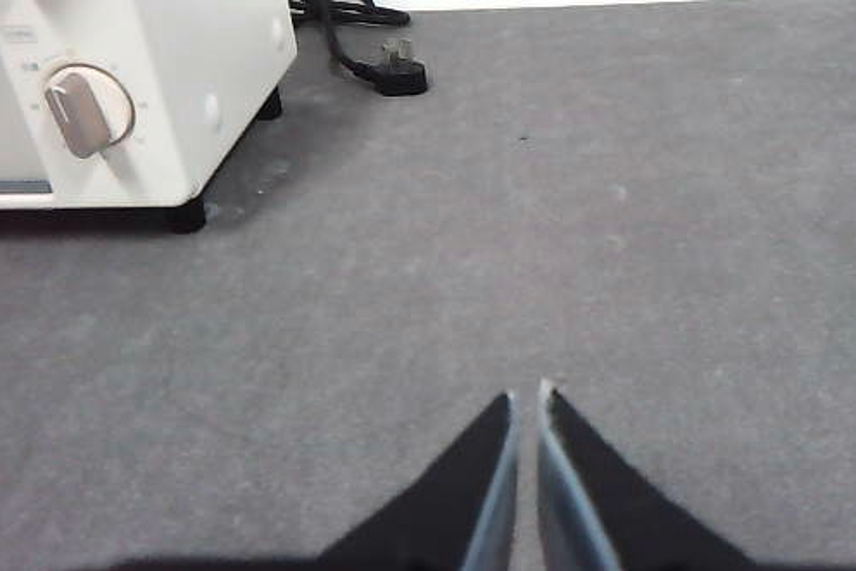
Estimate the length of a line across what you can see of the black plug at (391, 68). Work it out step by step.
Real span ≈ 3.6 cm
Edge pixels: (373, 68), (423, 68)
Span in the image = 423 − 373 = 50 px
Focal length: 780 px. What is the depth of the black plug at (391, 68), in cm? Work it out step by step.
Distance from the camera = focal length × real span / span in the image = 780 × 3.6 / 50 = 56.2 cm
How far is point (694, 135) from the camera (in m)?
0.503
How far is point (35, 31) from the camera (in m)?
0.321
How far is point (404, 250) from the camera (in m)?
0.390
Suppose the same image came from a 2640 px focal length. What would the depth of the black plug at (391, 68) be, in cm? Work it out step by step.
Distance from the camera = focal length × real span / span in the image = 2640 × 3.6 / 50 = 190.1 cm
